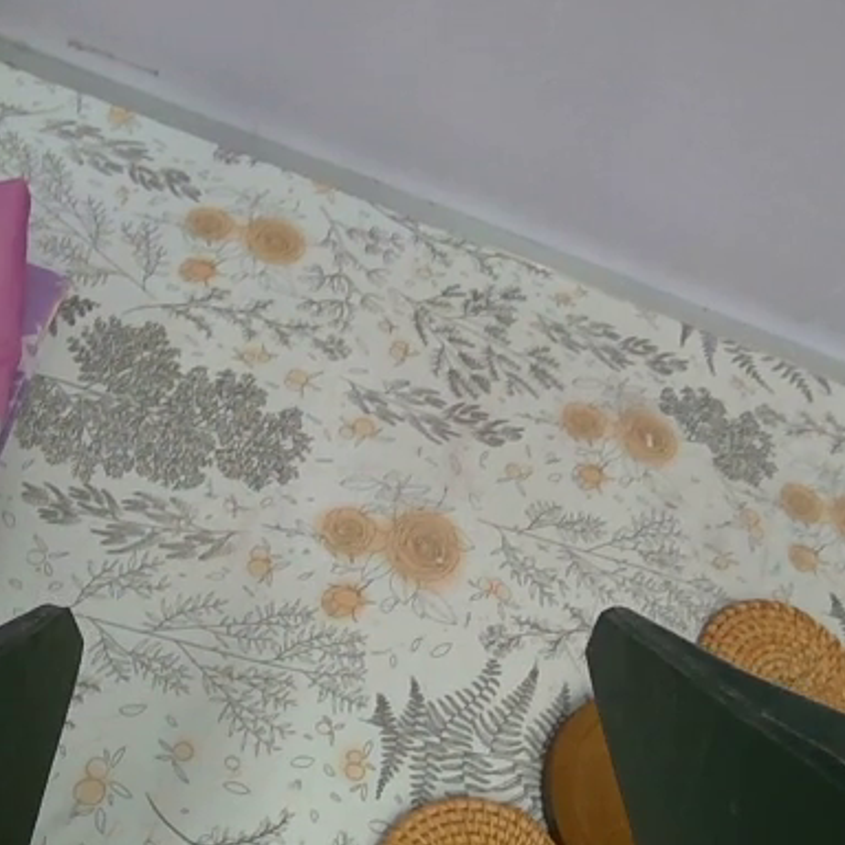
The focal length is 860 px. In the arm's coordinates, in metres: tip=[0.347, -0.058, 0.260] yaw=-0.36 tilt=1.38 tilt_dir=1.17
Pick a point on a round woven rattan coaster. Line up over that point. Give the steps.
Round woven rattan coaster: pixel (771, 641)
Spot straight below the gripper: (202, 838)
Offset right in the picture ≈ 0.300 m
Offset up in the picture ≈ 0.113 m
Picture right, in the arm's axes = (cos(yaw), sin(yaw)) = (cos(-0.36), sin(-0.36)) = (0.936, -0.352)
Picture up, in the arm's axes = (-sin(yaw), cos(yaw)) = (0.352, 0.936)
Move = offset right × picture right + offset up × picture up = 0.300 × (0.936, -0.352) + 0.113 × (0.352, 0.936) = (0.321, 0.000) m
Goal = tip + move = (0.347, -0.058) + (0.321, 0.000) = (0.668, -0.058) m
Length of the move = √(0.321² + 0.000²) = 0.321 m
Lined up to begin with (within 0.02 m)? 0.321 ≥ 0.02, so no
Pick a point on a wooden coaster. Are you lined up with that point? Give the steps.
Wooden coaster: pixel (579, 780)
Spot straight below the gripper: (202, 838)
Offset right in the picture ≈ 0.172 m
Offset up in the picture ≈ 0.031 m
Picture right, in the arm's axes = (cos(yaw), sin(yaw)) = (cos(-0.36), sin(-0.36)) = (0.936, -0.352)
Picture up, in the arm's axes = (-sin(yaw), cos(yaw)) = (0.352, 0.936)
Move = offset right × picture right + offset up × picture up = 0.172 × (0.936, -0.352) + 0.031 × (0.352, 0.936) = (0.172, -0.032) m
Goal = tip + move = (0.347, -0.058) + (0.172, -0.032) = (0.519, -0.090) m
Length of the move = √(0.172² + (-0.032)²) = 0.175 m
Lined up (within 0.02 m)? 0.175 ≥ 0.02, so no
